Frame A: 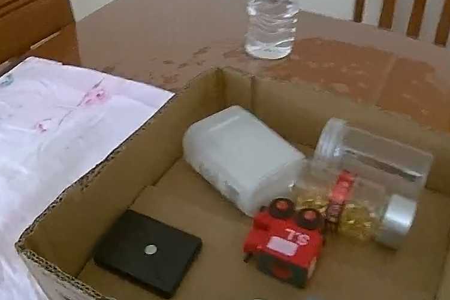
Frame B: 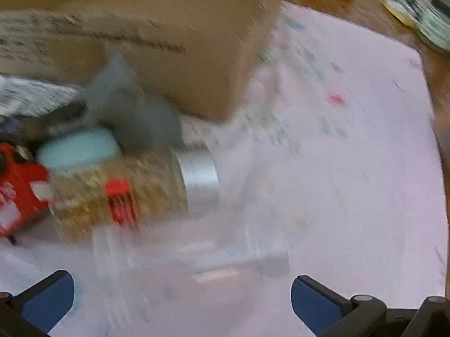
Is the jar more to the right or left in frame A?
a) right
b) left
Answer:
a
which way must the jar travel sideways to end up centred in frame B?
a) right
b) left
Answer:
a
